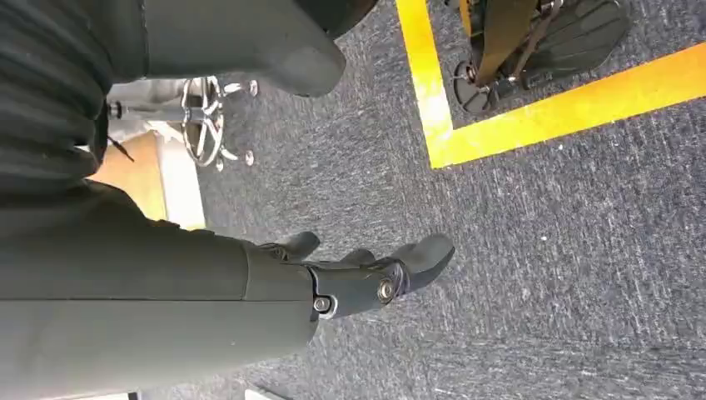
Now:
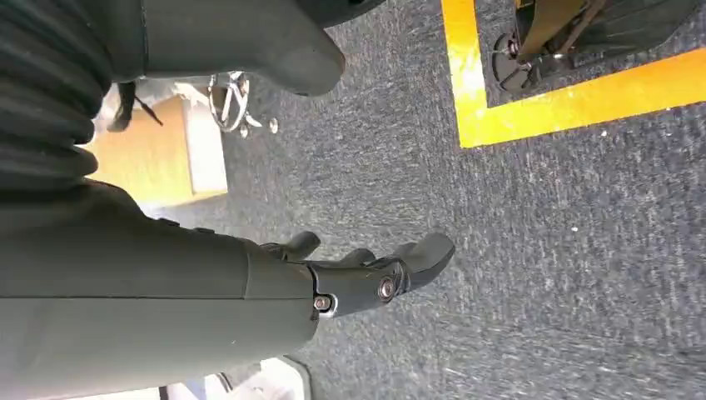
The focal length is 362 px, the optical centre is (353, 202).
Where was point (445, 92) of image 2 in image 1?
[413, 117]
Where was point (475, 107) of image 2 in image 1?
[442, 130]
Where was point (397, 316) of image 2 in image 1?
[383, 339]
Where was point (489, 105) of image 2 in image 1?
[454, 127]
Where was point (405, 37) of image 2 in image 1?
[372, 68]
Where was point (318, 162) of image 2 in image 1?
[295, 191]
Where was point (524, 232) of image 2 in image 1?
[498, 245]
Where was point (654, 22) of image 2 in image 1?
[591, 47]
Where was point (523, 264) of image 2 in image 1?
[499, 276]
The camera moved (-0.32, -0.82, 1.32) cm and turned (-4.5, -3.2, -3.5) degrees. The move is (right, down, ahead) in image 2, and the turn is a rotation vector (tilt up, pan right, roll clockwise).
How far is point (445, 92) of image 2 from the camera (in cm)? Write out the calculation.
Match in image 1: (413, 117)
Lens distortion: small
With the camera's turn undone = (413, 117) rotated by (4.5, 3.2, 3.5) degrees = (442, 90)
Disparity in x = 442 - 445 = -3 px, too small to triangulate
Estimated depth: about 66.5 cm
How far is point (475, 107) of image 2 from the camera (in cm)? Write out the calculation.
Match in image 1: (442, 130)
Lens distortion: small
With the camera's turn undone = (442, 130) rotated by (4.5, 3.2, 3.5) degrees = (471, 105)
Disparity in x = 471 - 475 = -4 px, too small to triangulate
Estimated depth: about 62.5 cm
